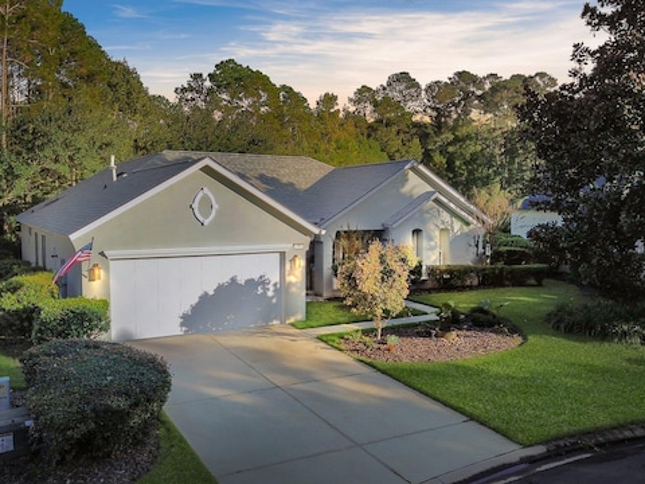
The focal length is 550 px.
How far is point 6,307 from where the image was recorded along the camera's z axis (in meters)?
12.1

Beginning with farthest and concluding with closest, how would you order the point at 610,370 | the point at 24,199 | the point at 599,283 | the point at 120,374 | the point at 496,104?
1. the point at 496,104
2. the point at 24,199
3. the point at 599,283
4. the point at 610,370
5. the point at 120,374

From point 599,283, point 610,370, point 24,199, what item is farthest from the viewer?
point 24,199

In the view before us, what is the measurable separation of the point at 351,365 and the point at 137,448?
534 cm

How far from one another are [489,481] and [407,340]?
664cm

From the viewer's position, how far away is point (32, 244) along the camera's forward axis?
69.8 ft

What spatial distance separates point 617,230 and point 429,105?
2085 inches

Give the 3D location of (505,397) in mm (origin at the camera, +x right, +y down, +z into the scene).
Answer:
(3231, 2733, 9664)

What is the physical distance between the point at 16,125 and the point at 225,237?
19.6 meters

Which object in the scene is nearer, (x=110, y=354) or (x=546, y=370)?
(x=110, y=354)

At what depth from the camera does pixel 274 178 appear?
24.3 metres

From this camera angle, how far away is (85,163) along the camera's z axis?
29265 millimetres

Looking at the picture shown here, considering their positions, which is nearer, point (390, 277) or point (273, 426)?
point (273, 426)

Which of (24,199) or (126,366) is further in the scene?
(24,199)

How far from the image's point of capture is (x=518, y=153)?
49975 mm

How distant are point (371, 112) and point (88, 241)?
4843 cm

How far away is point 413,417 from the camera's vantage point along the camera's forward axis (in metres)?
8.92

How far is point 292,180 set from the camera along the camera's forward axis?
80.5 ft

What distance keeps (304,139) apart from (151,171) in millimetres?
31970

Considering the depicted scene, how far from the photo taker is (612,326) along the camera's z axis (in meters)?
13.8

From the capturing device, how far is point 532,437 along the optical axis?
8.01 m

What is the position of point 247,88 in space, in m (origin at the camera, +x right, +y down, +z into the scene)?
(-6.92, -14.27, 51.00)

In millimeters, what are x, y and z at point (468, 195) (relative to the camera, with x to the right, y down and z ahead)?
(12843, -4087, 48343)
